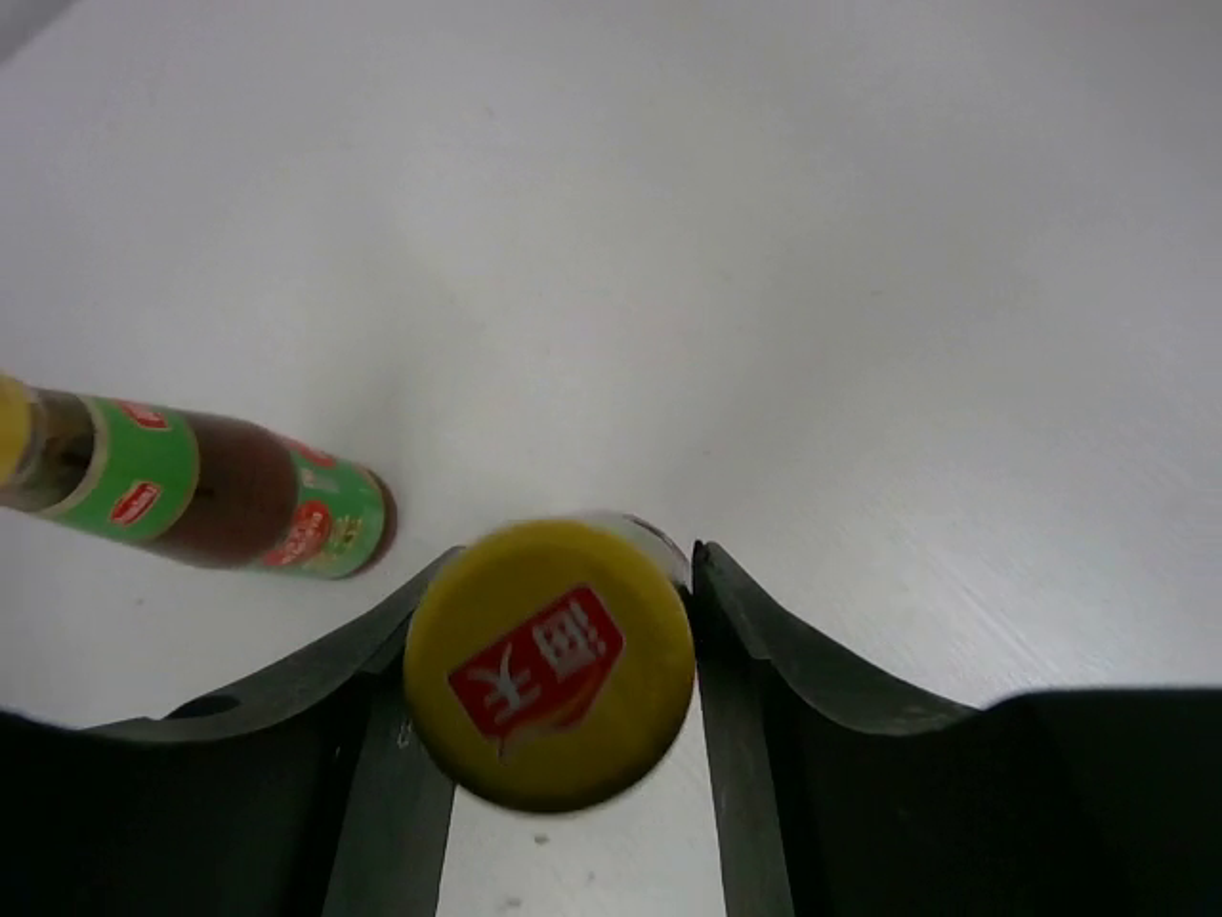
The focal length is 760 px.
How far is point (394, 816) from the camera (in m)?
0.09
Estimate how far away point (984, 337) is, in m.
0.31
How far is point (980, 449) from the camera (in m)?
0.30
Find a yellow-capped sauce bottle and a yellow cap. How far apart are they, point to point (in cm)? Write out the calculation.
Yellow-capped sauce bottle: at (193, 488), depth ≈ 22.0 cm
Yellow cap: at (548, 660), depth ≈ 8.2 cm
Difference in the image plane ≈ 11.7 cm
Depth difference = 22.0 − 8.2 = 13.8 cm
Straight-line distance = √(difference in the image plane² + depth difference²) = √(11.7² + 13.8²) = 18.1 cm
